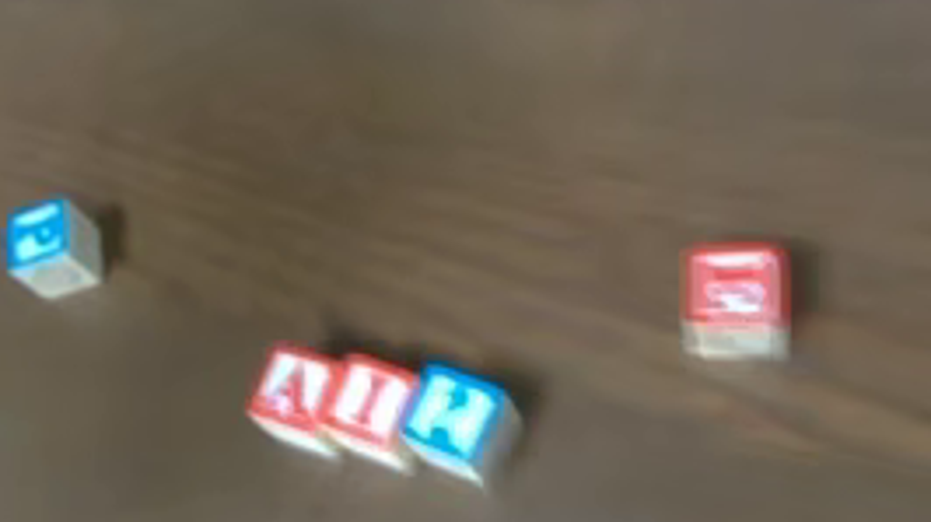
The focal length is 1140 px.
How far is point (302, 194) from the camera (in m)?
0.493
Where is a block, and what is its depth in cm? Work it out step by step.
Pixel: (57, 257)
Edge pixels: (56, 197), (56, 296)
Size in the image = 296 - 197 = 99 px
Real size ≈ 4.3 cm
Depth = focal length * real size / size in the image = 1140 * 4.3 / 99 = 49.5 cm
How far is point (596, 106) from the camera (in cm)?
46.0
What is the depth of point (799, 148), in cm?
42.6
